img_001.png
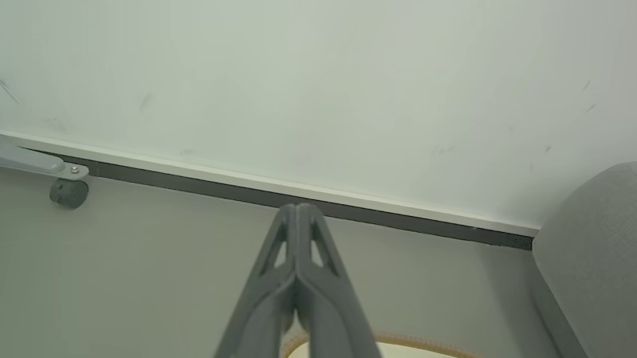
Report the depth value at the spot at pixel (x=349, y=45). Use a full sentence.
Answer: In this image, the depth of the spot at pixel (x=349, y=45) is roughly 64.5 centimetres.
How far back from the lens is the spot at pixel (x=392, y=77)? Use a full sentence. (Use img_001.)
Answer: Measured from the camera, the spot at pixel (x=392, y=77) is 67.3 centimetres away.
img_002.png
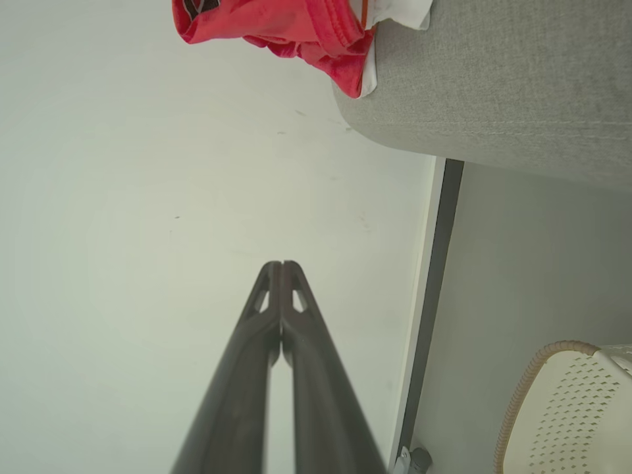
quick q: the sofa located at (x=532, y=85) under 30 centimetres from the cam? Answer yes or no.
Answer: Yes.
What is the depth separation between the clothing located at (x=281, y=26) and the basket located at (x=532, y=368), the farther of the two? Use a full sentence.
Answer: From the viewpoint, the basket located at (x=532, y=368) is farther than the clothing located at (x=281, y=26) by approximately 16.9 centimetres.
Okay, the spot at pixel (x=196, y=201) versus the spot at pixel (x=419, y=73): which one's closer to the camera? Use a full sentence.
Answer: Comparing the spot at pixel (x=196, y=201) and the spot at pixel (x=419, y=73), the smaller distance from the camera belongs to the spot at pixel (x=419, y=73).
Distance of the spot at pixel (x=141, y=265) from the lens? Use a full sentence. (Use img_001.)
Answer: The spot at pixel (x=141, y=265) is at a depth of 62.7 centimetres.
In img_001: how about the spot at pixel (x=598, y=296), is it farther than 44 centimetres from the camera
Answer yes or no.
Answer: Yes.
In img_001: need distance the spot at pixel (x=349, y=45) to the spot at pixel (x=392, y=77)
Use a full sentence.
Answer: Measured point to point, the spot at pixel (x=349, y=45) and the spot at pixel (x=392, y=77) are 9.2 centimetres apart.
